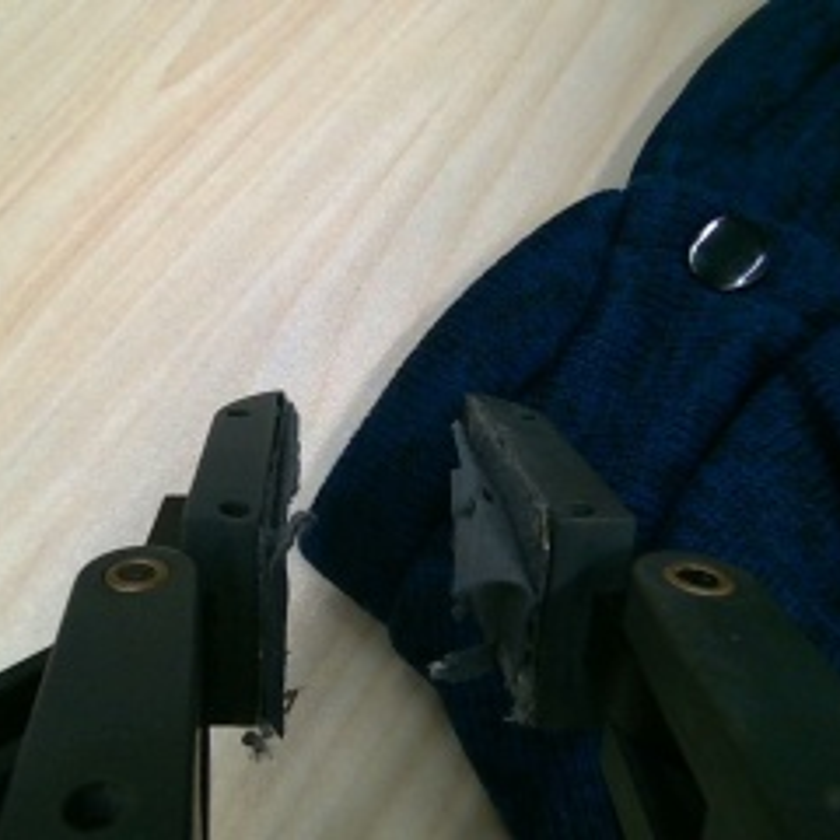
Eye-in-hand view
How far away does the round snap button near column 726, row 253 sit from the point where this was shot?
Around 13.6 cm.
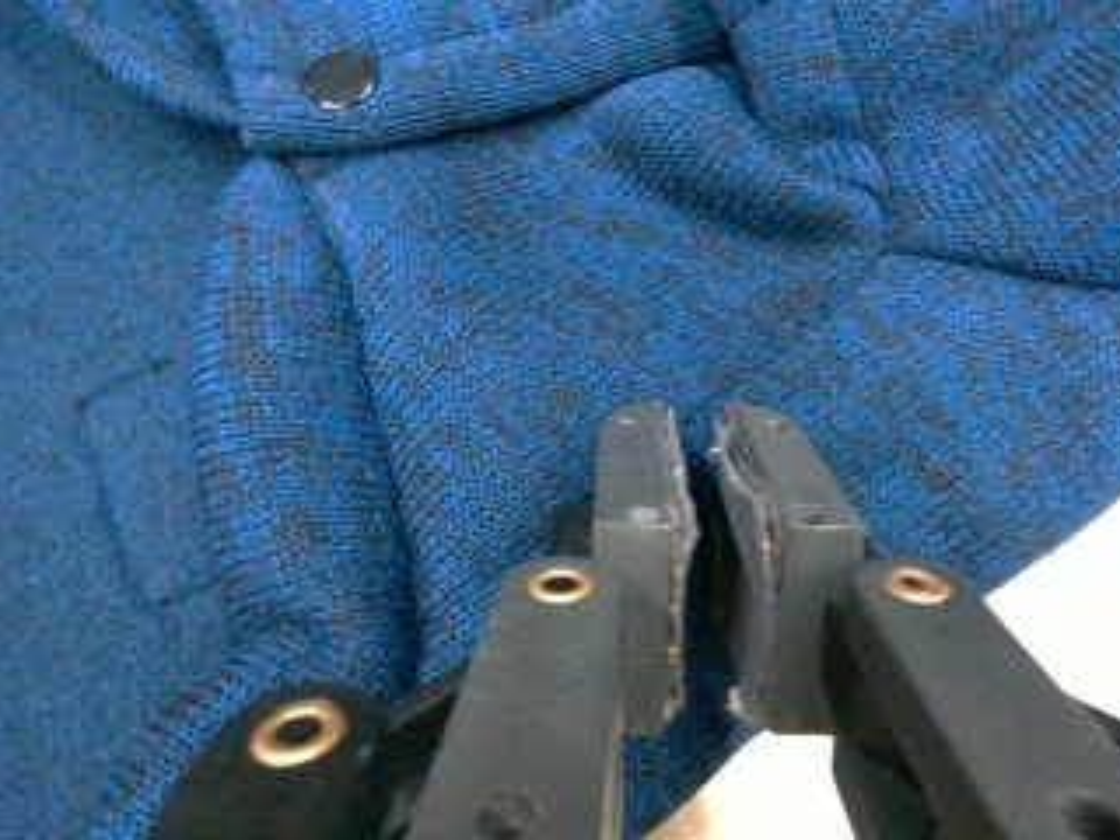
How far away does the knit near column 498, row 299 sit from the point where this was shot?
Around 14.8 cm.
